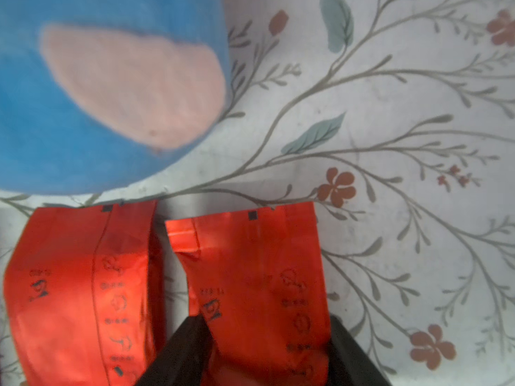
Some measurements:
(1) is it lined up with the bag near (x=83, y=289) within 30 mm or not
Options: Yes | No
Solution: No
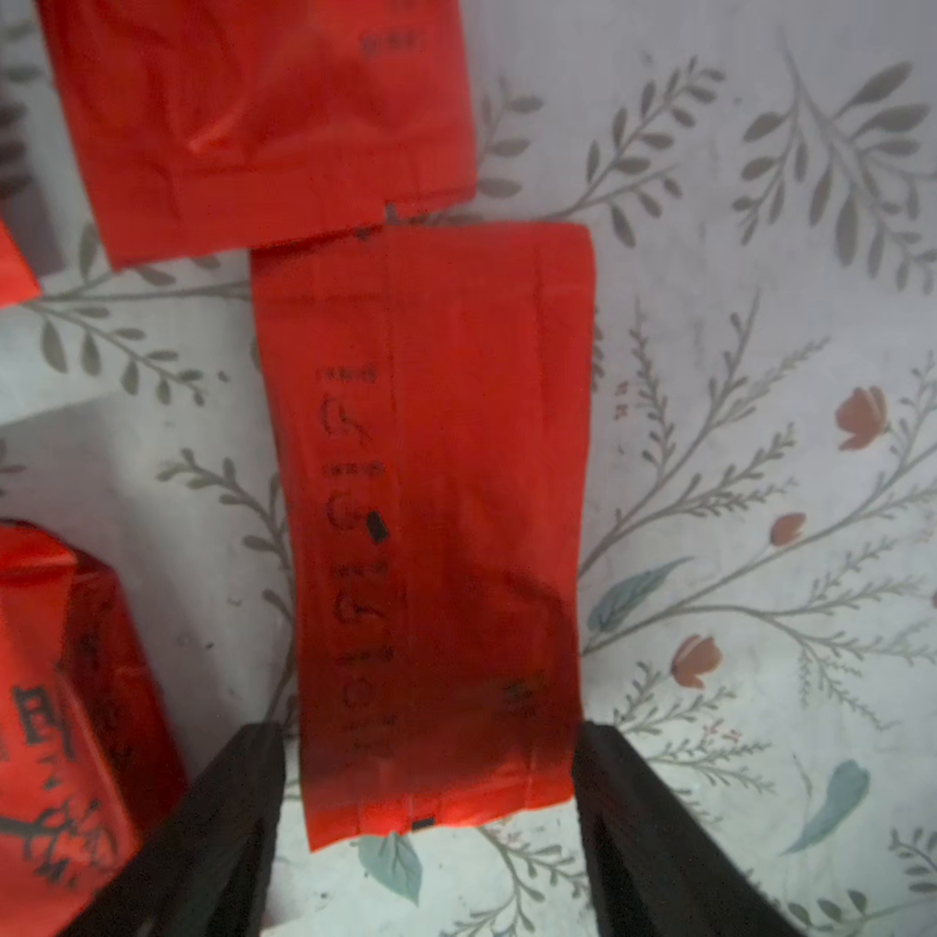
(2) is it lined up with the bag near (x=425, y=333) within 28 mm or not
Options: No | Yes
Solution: No
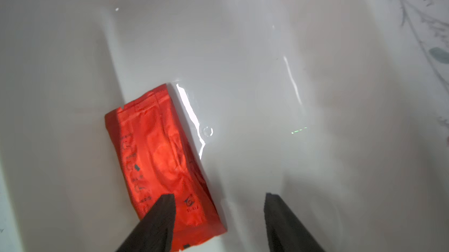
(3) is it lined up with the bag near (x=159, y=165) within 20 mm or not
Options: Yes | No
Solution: No
